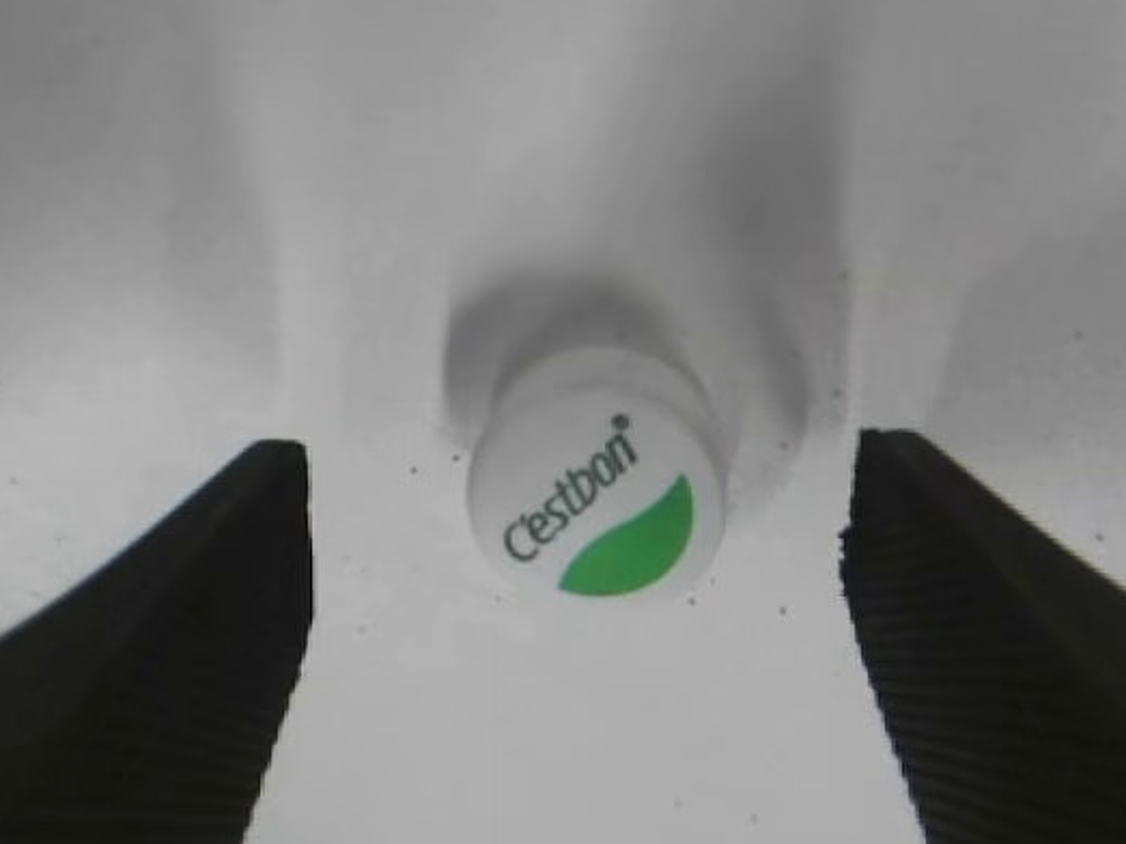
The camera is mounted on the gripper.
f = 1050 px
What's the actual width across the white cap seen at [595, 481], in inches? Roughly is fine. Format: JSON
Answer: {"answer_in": 1}
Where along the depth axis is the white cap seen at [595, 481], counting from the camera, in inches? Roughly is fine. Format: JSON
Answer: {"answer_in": 5}
